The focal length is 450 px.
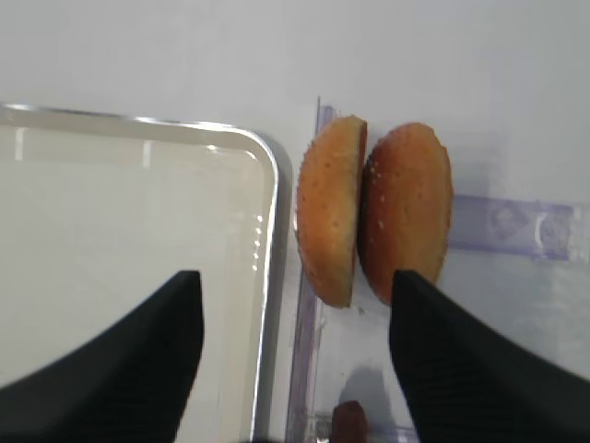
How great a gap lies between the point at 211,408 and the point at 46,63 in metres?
0.247

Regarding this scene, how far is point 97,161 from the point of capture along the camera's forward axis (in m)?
0.295

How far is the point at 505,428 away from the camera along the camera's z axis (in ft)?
0.202

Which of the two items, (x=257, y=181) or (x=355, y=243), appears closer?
(x=355, y=243)

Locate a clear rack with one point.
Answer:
(511, 226)

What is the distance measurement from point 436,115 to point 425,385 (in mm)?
221

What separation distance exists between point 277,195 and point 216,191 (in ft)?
0.132

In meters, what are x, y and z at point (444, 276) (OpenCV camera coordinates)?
(0.093, 0.044, 0.285)

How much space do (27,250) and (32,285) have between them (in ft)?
0.076

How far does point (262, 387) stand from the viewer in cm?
29.0

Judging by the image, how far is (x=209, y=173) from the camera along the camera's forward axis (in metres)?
0.291

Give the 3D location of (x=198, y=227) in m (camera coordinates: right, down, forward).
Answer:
(-0.064, 0.013, 0.291)

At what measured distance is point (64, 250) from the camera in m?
0.294

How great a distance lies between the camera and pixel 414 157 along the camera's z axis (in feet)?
0.657

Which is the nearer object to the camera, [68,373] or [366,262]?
[68,373]

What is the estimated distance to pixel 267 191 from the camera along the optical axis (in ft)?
0.950

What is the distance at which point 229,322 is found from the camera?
0.951ft

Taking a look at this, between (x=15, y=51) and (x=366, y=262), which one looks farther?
(x=15, y=51)
